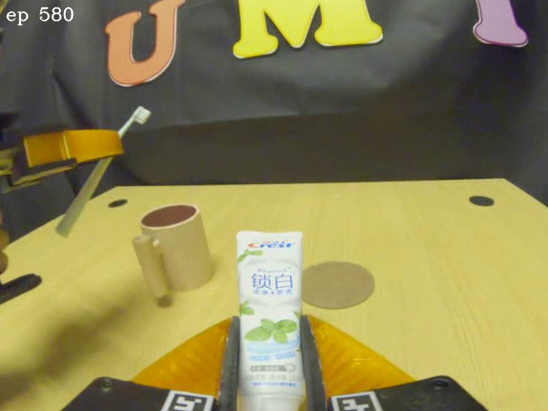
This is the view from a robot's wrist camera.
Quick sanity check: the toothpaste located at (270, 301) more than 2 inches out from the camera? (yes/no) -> Yes.
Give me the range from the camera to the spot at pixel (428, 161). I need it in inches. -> 23.1 inches.
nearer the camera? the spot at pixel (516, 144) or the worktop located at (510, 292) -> The worktop located at (510, 292).
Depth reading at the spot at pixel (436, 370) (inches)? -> 7.0 inches.
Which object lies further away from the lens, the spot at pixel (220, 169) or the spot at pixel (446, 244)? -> The spot at pixel (220, 169).
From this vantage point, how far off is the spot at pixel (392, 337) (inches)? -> 9.0 inches.
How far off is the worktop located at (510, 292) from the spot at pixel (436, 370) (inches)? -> 5.8 inches.
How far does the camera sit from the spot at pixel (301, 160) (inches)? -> 27.0 inches.
